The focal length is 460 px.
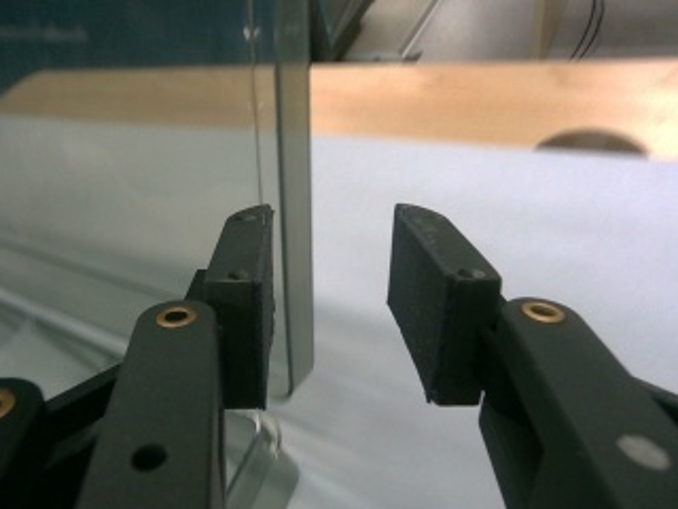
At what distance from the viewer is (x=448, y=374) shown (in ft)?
0.272

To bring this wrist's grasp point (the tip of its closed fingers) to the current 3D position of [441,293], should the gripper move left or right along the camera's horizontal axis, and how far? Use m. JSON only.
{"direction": "right", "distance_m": 0.018}

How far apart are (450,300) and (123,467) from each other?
0.054 metres

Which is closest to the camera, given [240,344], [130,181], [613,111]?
[240,344]

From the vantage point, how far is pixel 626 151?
0.728 ft

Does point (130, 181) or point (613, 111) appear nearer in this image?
point (130, 181)

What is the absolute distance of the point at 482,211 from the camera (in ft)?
0.623

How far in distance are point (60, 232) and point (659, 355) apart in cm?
20.7

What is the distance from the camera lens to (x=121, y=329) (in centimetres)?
17.6

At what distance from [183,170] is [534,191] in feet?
0.447

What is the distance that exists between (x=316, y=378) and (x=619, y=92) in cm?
21.7

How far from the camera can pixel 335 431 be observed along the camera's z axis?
0.146 m

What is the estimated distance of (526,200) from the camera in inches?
7.42

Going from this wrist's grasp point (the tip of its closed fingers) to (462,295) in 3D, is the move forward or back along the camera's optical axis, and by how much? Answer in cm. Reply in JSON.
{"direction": "back", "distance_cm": 3.4}

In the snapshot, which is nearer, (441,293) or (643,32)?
(441,293)

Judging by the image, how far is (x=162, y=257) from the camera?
15.8 cm

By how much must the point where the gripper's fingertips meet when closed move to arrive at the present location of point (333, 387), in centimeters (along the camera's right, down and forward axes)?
(-0.1, 3.6, 4.3)

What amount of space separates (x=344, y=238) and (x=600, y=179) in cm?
10.2

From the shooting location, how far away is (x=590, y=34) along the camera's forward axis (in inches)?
56.22

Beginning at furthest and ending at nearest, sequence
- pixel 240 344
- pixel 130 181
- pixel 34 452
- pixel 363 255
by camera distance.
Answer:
1. pixel 363 255
2. pixel 130 181
3. pixel 240 344
4. pixel 34 452

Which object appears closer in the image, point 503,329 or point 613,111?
point 503,329

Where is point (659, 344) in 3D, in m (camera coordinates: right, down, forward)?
(0.094, 0.027, 0.143)

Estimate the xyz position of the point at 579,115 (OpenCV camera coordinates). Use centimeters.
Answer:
(12.2, -7.1, 24.4)

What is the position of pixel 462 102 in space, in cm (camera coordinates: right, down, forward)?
(7.1, -8.8, 27.3)

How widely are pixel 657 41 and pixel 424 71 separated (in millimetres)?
1412

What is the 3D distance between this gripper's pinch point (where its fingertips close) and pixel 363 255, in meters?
0.078

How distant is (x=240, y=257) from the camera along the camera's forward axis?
8.0 centimetres
